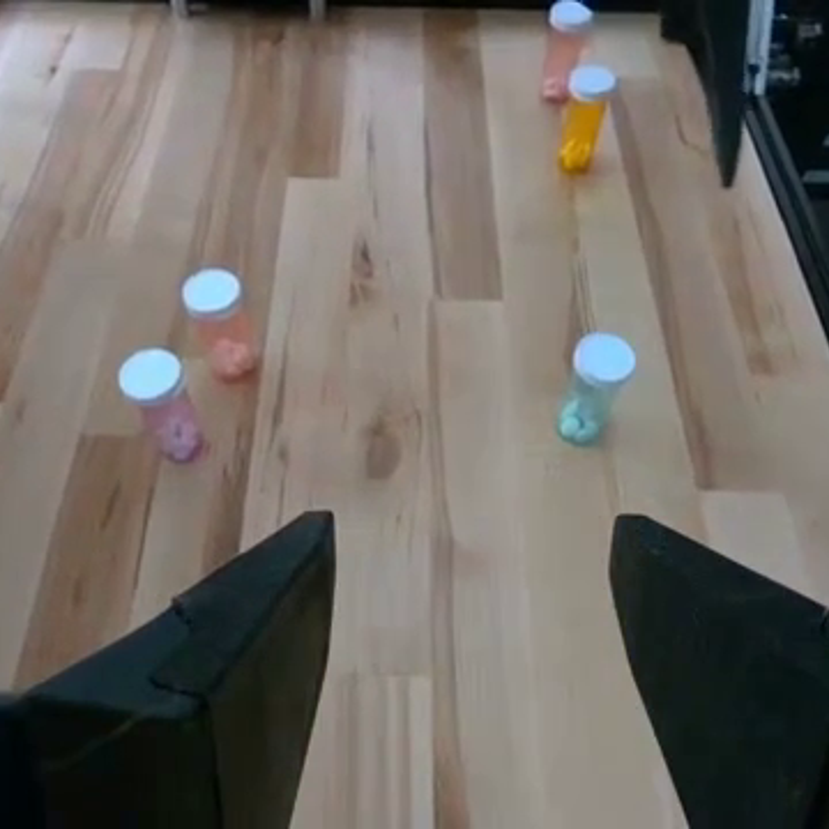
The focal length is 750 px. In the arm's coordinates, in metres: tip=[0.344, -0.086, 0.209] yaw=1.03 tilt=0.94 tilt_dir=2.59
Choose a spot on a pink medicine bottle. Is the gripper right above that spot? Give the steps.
Pink medicine bottle: pixel (150, 376)
Going straight down, the gripper lands at: (434, 785)
Error right in the image ~ -0.124 m
Error up in the image ~ 0.150 m
Image right, in the arm's axes = (cos(yaw), sin(yaw)) = (cos(1.03), sin(1.03)) = (0.515, 0.857)
Image up, in the arm's axes = (-sin(yaw), cos(yaw)) = (-0.857, 0.515)
Move = error right * image right + error up * image up = -0.124 * (0.515, 0.857) + 0.150 * (-0.857, 0.515) = (-0.192, -0.029) m
New position = tip + move = (0.344, -0.086) + (-0.192, -0.029) = (0.152, -0.115) m
Length of the move = sqrt((-0.192)**2 + (-0.029)**2) = 0.194 m
Lined up (within 0.02 m)? 0.194 >= 0.02, so no
